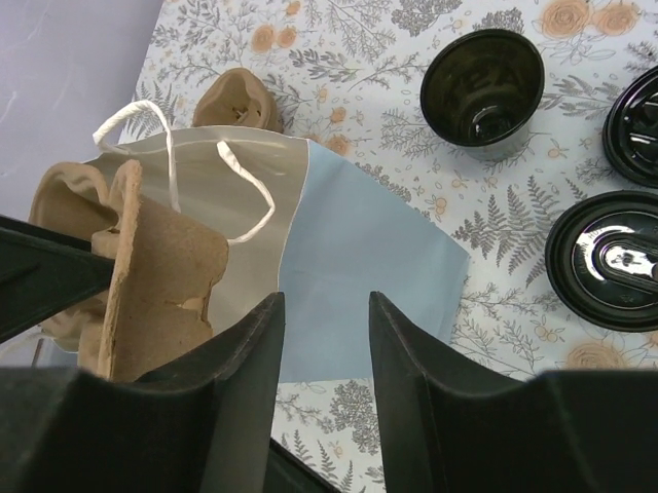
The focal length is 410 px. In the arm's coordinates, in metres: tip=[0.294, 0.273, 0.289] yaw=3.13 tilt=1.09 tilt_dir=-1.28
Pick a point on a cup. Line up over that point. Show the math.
Cup: at (483, 84)
Going straight down, the gripper lands at: (468, 304)
Gap right in the picture ≈ 0.029 m
Gap up in the picture ≈ 0.198 m
Picture right, in the arm's axes = (cos(yaw), sin(yaw)) = (cos(3.13), sin(3.13)) = (-1.000, 0.012)
Picture up, in the arm's axes = (-sin(yaw), cos(yaw)) = (-0.012, -1.000)
Move = gap right × picture right + gap up × picture up = 0.029 × (-1.000, 0.012) + 0.198 × (-0.012, -1.000) = (-0.031, -0.198) m
Target = tip + move = (0.294, 0.273) + (-0.031, -0.198) = (0.263, 0.075) m
Length of the move = √((-0.031)² + (-0.198)²) = 0.200 m
Lined up before the move (within 0.02 m)? 0.200 ≥ 0.02, so no
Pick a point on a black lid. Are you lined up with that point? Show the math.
Black lid: at (601, 243)
Going straight down, the gripper lands at: (468, 304)
Gap right in the picture ≈ 0.102 m
Gap up in the picture ≈ 0.037 m
Picture right, in the arm's axes = (cos(yaw), sin(yaw)) = (cos(3.13), sin(3.13)) = (-1.000, 0.012)
Picture up, in the arm's axes = (-sin(yaw), cos(yaw)) = (-0.012, -1.000)
Move = gap right × picture right + gap up × picture up = 0.102 × (-1.000, 0.012) + 0.037 × (-0.012, -1.000) = (-0.102, -0.036) m
Target = tip + move = (0.294, 0.273) + (-0.102, -0.036) = (0.192, 0.237) m
Length of the move = √((-0.102)² + (-0.036)²) = 0.108 m
Lined up (within 0.02 m)? 0.108 ≥ 0.02, so no
